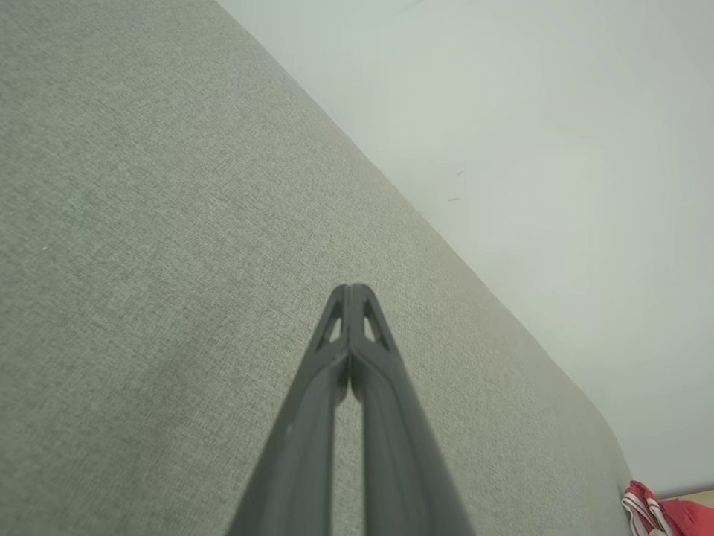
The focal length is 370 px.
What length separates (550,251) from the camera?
2.135 feet

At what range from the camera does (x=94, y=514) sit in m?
0.112

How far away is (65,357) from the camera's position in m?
0.122

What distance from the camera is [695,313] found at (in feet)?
2.259

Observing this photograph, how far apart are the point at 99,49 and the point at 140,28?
0.050 m

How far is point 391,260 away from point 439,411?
0.388ft

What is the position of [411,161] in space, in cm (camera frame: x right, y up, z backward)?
(8.6, 17.1, -58.3)

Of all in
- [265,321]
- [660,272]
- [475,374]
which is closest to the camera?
[265,321]

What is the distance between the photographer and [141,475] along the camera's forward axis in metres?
0.124

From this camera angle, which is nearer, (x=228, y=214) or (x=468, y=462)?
(x=228, y=214)

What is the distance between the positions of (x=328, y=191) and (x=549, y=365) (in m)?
0.420

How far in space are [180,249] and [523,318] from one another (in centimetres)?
72.5

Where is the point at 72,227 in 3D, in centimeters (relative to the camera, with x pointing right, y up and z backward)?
(-11.6, 1.6, -14.0)

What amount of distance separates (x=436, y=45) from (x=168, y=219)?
460mm

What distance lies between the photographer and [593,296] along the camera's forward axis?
69.5 cm

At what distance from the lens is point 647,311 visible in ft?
2.294

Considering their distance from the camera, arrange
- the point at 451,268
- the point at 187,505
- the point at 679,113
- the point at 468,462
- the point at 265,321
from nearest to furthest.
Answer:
the point at 187,505, the point at 265,321, the point at 468,462, the point at 451,268, the point at 679,113

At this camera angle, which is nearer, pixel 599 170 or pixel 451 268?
pixel 451 268

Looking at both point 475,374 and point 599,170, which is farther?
point 599,170

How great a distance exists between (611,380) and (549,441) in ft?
1.977

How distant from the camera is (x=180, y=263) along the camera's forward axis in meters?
0.166

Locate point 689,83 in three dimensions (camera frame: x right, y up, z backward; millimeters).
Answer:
(439, 243, -466)

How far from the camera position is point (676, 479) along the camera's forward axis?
3.396ft
